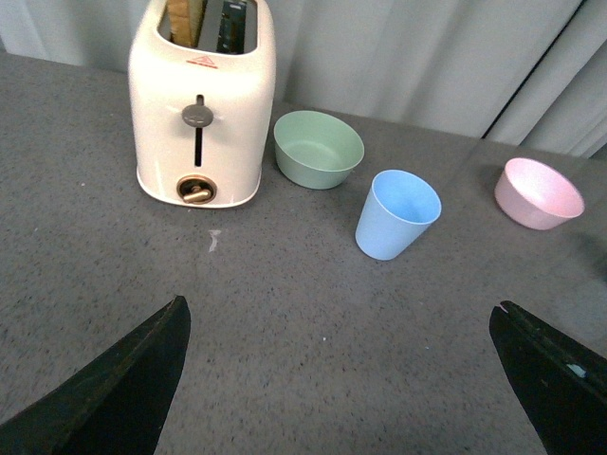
Prompt: I need the 3D location of the toaster in the camera's coordinate frame (x right, y down, z forward). What is it in inches?
Response: (-3.3, -4.3, 12.2)

